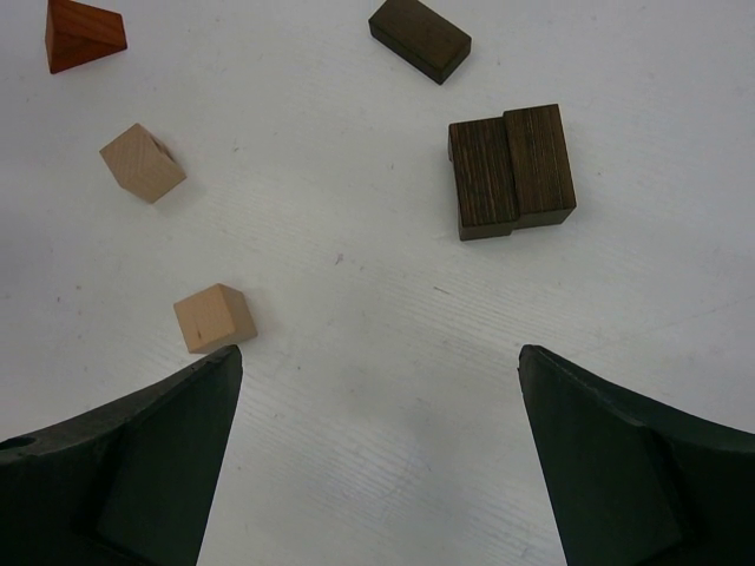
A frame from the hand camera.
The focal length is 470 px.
The larger dark brown block near column 546, row 199: how long?
Answer: Somewhere around 6.2 centimetres.
I'm wondering whether the larger dark brown block near column 546, row 199 is less wide than 6 centimetres. (yes/no)
Answer: yes
